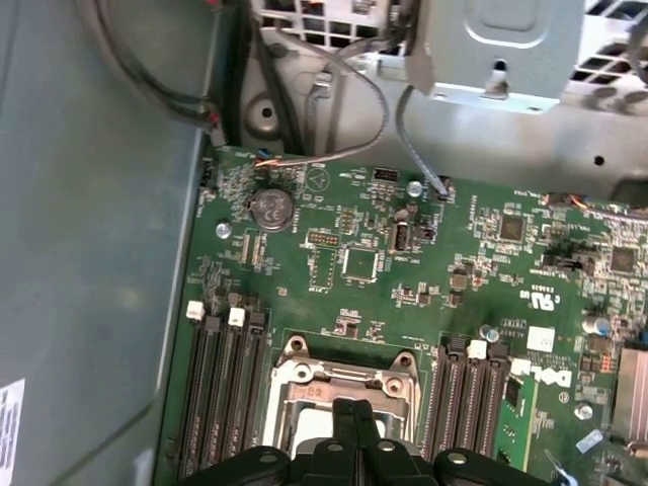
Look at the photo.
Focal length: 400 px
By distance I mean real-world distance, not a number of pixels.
point-to-point distance the spot at pixel <512, 241>–the spot at pixel <225, 174>:
15.3 cm
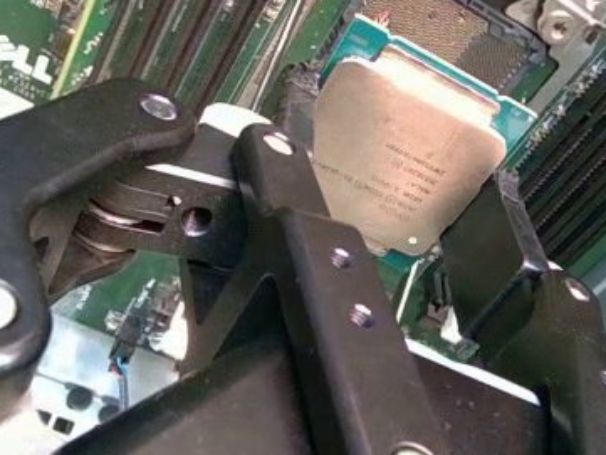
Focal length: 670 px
point-to-point distance the spot at pixel <365, 343>–the spot at pixel <261, 76>:
12.4 cm
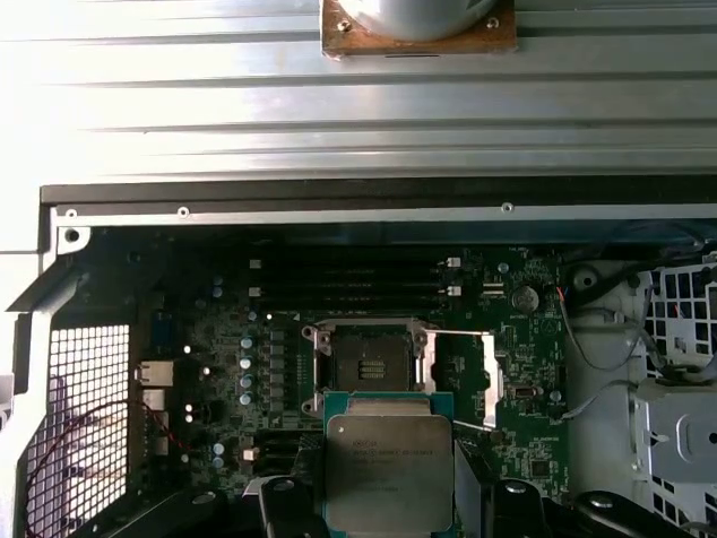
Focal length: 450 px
point-to-point distance the spot at pixel <672, 133>–the spot at pixel <102, 354>:
44.1 cm
